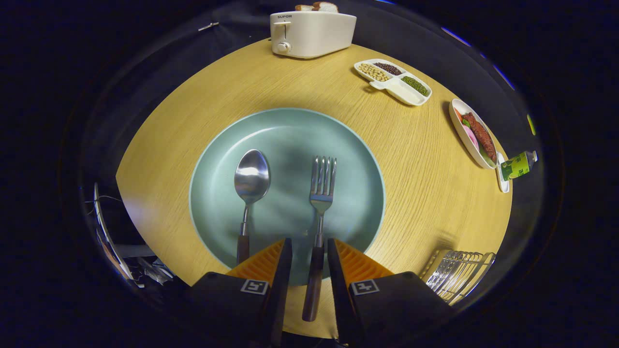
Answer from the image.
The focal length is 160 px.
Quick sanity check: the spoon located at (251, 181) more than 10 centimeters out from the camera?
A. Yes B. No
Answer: A. Yes
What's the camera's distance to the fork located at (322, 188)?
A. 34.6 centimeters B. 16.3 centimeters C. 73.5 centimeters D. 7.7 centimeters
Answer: B. 16.3 centimeters
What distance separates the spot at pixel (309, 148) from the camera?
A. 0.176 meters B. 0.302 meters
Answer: A. 0.176 meters
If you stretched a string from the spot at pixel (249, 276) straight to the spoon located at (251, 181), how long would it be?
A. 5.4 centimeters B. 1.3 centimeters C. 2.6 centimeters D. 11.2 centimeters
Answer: D. 11.2 centimeters
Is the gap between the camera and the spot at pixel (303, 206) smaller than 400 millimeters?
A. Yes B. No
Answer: A. Yes
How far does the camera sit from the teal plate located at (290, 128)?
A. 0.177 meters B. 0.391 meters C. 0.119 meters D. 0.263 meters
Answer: A. 0.177 meters
